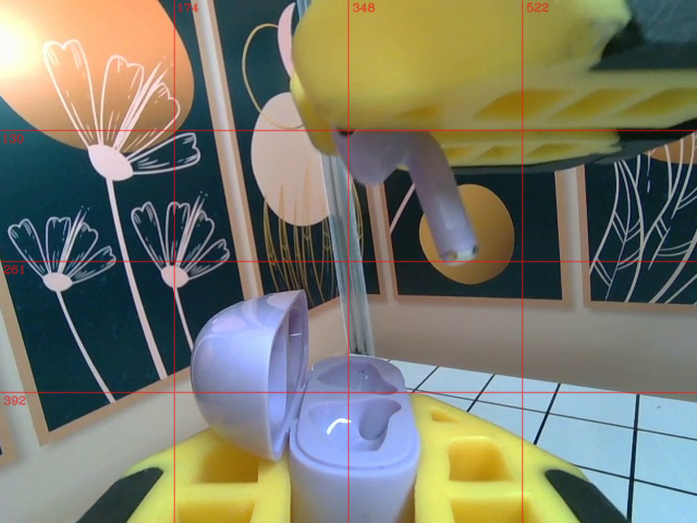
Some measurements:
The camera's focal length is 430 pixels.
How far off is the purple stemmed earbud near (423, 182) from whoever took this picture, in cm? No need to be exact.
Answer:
Around 7 centimeters.
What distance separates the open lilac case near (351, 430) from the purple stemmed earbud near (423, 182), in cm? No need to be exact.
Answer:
Around 4 centimeters.
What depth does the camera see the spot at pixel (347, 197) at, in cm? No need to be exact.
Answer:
Around 89 centimeters.
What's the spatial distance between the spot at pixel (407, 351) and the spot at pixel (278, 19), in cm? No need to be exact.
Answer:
Around 69 centimeters.
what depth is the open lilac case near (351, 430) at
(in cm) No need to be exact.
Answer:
Around 7 centimeters.
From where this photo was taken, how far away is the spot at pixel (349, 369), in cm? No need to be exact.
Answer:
Around 9 centimeters.
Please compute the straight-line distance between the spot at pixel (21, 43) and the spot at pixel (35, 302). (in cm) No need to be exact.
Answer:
Around 29 centimeters.
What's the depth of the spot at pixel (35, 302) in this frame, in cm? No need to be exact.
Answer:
Around 48 centimeters.
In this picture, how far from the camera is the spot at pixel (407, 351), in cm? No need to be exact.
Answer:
Around 89 centimeters.
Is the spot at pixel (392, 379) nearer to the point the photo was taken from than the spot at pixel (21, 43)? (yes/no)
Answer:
Yes.
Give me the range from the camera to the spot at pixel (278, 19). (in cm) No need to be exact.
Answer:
Around 78 centimeters.
